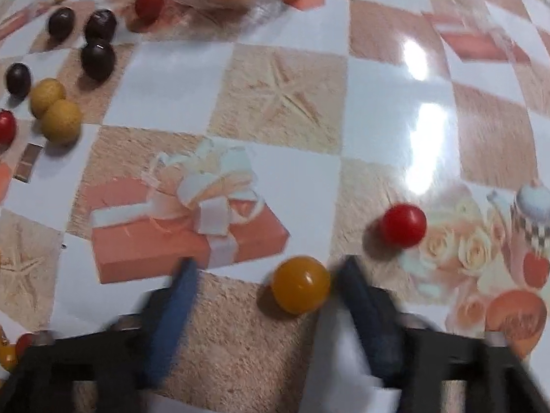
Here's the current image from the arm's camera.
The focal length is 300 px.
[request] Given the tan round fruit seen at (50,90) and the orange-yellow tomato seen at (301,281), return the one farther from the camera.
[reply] tan round fruit
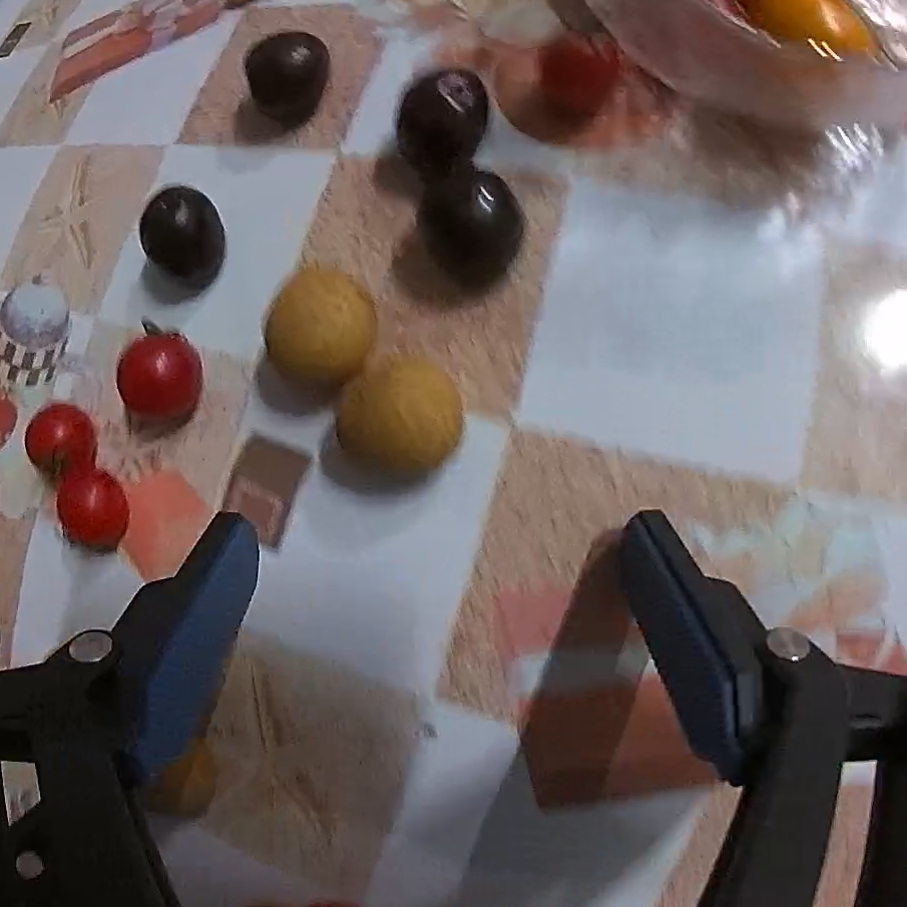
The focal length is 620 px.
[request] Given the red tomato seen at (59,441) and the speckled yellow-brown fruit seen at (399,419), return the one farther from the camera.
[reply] red tomato
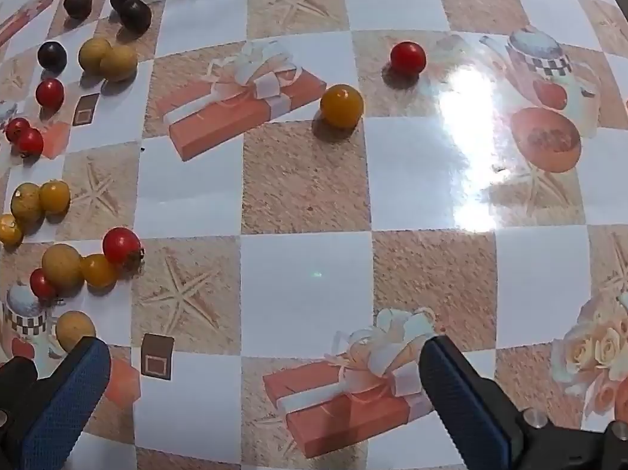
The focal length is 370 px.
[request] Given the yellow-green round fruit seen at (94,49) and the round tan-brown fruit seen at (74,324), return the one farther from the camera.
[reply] yellow-green round fruit
